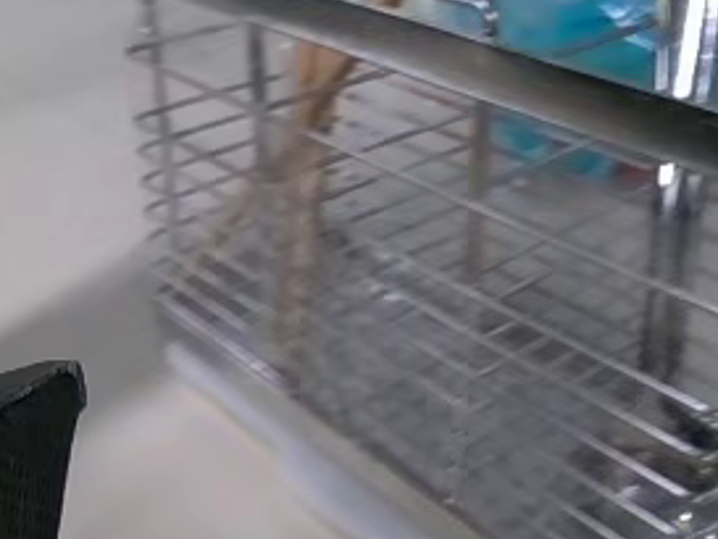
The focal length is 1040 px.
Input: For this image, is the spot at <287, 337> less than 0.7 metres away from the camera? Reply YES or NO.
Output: YES
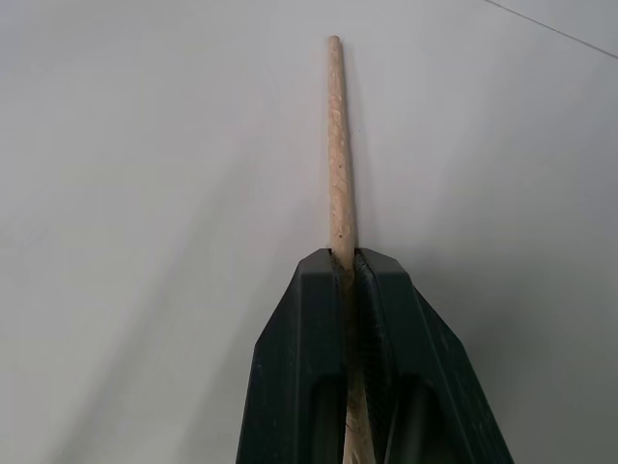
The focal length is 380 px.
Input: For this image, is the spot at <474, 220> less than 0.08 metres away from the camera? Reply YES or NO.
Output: NO
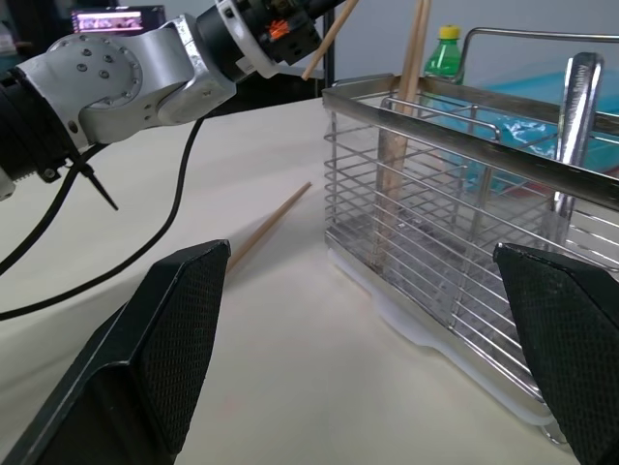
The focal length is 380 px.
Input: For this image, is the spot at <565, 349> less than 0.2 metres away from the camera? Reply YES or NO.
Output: YES
